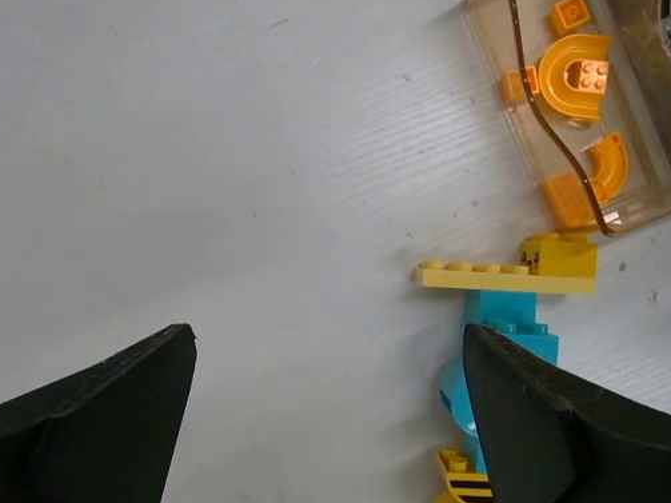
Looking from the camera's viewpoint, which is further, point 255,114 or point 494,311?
point 255,114

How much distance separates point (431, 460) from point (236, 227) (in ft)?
0.603

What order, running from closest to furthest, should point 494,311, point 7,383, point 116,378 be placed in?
point 116,378, point 494,311, point 7,383

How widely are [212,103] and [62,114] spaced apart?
3.53 inches

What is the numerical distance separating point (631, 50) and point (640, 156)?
0.201ft

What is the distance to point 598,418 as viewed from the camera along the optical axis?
0.076 meters

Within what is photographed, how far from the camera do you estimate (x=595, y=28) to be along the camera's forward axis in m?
0.311

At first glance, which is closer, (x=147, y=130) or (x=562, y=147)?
(x=562, y=147)

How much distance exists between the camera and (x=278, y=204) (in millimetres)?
313

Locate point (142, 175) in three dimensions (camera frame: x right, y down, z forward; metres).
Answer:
(-0.115, -0.045, 0.313)

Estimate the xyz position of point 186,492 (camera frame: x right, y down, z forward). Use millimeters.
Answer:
(-91, 147, 310)

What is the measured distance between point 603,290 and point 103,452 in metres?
0.300

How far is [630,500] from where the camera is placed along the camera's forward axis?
0.059m

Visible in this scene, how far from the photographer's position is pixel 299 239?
1.026 ft

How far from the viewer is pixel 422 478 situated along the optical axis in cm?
31.0

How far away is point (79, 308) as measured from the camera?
312 mm

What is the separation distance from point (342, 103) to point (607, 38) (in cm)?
15.7

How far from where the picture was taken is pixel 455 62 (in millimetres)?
314

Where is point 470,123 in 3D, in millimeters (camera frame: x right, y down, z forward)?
(81, -76, 314)

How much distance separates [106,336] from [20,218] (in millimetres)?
87

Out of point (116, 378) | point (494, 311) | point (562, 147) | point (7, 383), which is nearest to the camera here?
point (116, 378)

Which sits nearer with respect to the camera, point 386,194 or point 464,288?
point 464,288

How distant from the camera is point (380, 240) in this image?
0.313 m
